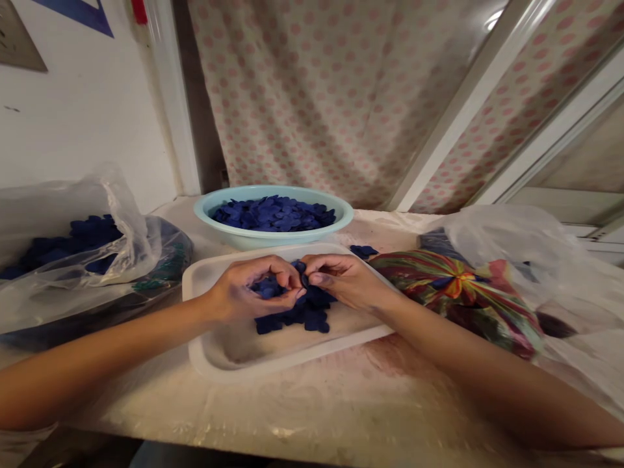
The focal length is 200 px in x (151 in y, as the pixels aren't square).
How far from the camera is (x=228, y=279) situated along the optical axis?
174mm

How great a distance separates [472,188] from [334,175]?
541 mm

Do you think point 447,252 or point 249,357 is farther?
point 447,252

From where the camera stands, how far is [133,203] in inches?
8.52

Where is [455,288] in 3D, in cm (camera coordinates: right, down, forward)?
(18.9, 9.7, 32.4)

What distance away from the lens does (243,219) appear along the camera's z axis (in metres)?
0.441

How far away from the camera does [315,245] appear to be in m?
0.396

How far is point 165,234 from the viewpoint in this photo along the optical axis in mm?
329

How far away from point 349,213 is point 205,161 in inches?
30.24

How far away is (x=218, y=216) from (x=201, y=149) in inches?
24.93

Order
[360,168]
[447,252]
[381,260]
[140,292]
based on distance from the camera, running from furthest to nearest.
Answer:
[360,168] > [447,252] > [381,260] > [140,292]

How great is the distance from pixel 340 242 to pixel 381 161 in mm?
494

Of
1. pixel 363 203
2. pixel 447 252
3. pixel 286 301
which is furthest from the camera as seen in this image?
pixel 363 203

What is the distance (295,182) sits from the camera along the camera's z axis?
2.688 feet

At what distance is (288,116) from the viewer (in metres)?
0.674

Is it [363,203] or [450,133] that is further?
[363,203]

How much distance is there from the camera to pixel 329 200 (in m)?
0.548

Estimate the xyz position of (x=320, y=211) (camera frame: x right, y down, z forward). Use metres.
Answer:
(0.020, -0.079, 0.555)

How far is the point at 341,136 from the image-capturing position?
2.338 feet

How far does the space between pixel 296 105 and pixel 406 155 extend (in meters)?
0.439

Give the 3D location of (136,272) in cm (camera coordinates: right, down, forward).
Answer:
(-22.7, 6.7, 22.5)

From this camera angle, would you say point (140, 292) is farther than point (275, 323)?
No

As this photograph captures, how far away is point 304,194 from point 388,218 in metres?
0.351
